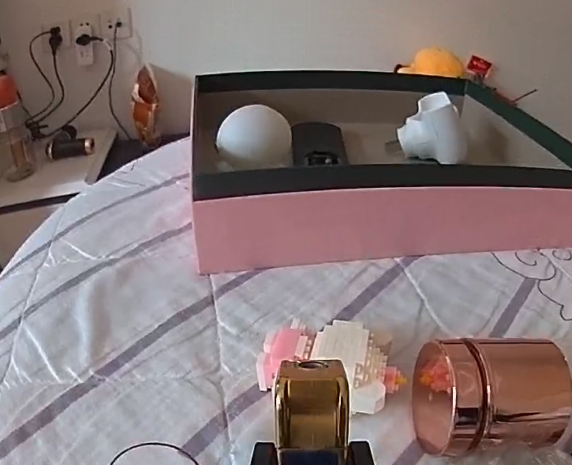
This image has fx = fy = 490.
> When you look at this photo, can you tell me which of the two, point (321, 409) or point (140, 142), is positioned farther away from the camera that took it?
Point (140, 142)
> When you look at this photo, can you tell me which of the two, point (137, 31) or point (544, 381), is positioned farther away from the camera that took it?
Point (137, 31)
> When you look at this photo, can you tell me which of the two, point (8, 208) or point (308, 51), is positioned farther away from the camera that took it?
Point (308, 51)
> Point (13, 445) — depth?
16.4 centimeters
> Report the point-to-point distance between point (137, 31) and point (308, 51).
47.9 centimeters
